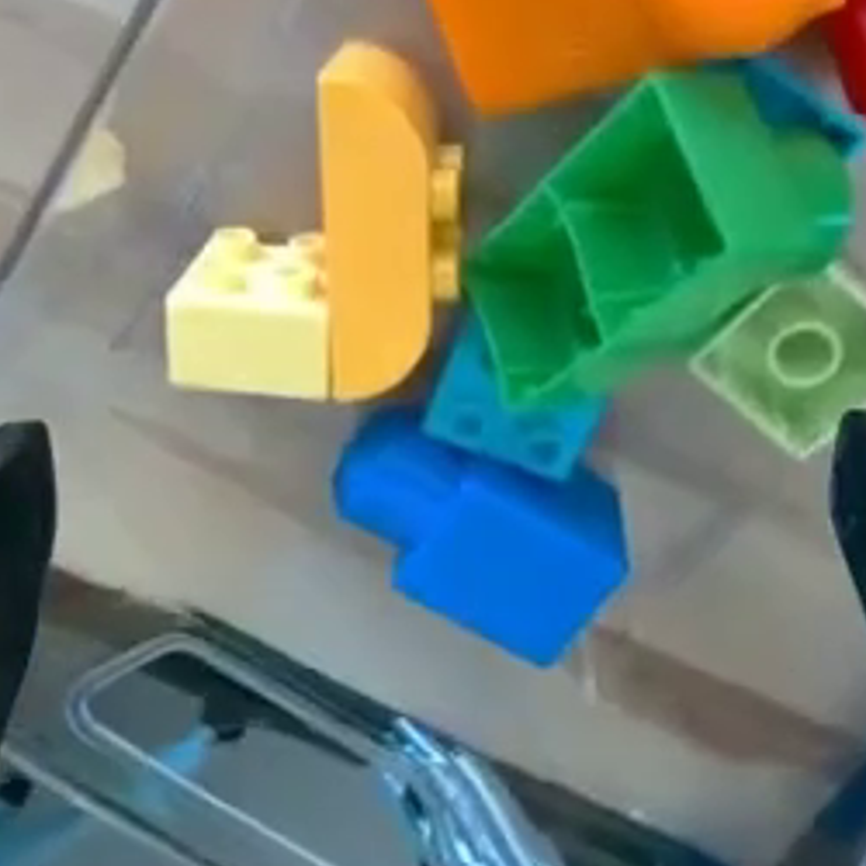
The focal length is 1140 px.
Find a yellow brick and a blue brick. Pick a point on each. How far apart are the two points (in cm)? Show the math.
Yellow brick: at (244, 310), depth ≈ 21.7 cm
Blue brick: at (504, 538), depth ≈ 22.7 cm
Gap across the image ≈ 6.9 cm
Depth gap = 22.7 − 21.7 = 1.0 cm
Distance = √(gap across the image² + depth gap²) = √(6.9² + 1.0²) = 7.0 cm
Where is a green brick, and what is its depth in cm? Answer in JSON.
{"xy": [812, 351], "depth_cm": 21.2}
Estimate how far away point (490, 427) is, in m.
0.225
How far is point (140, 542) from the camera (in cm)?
28.5
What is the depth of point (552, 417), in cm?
22.5
